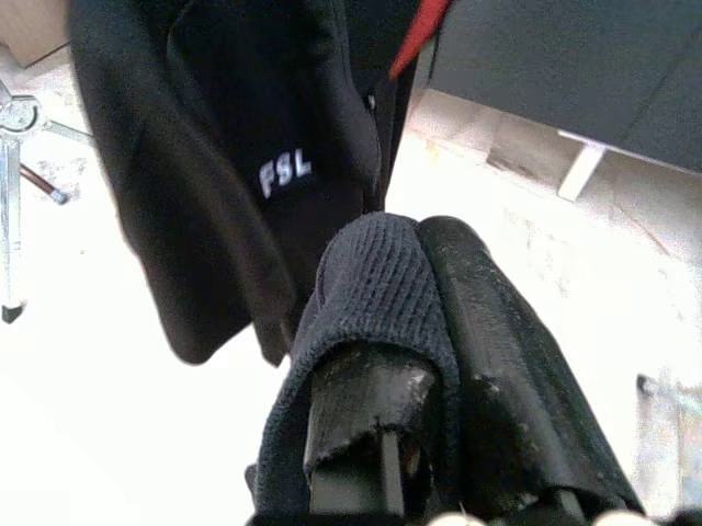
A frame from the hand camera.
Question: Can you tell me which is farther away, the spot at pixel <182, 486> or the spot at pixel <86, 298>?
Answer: the spot at pixel <86, 298>

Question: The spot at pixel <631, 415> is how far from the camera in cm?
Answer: approx. 74.9 centimetres

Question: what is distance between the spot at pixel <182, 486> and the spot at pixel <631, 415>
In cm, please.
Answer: approx. 74.0 centimetres

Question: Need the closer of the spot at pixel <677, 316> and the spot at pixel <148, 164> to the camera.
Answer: the spot at pixel <148, 164>

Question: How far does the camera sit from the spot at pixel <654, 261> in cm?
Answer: approx. 92.9 centimetres

